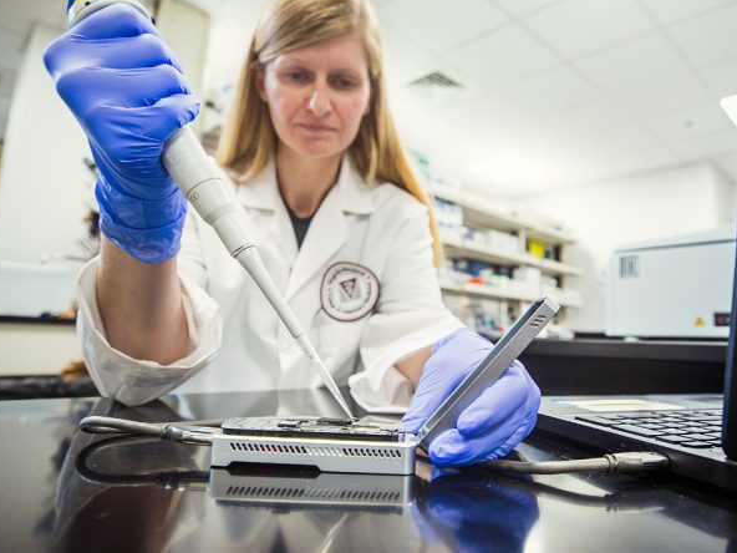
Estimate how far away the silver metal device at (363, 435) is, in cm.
34.4
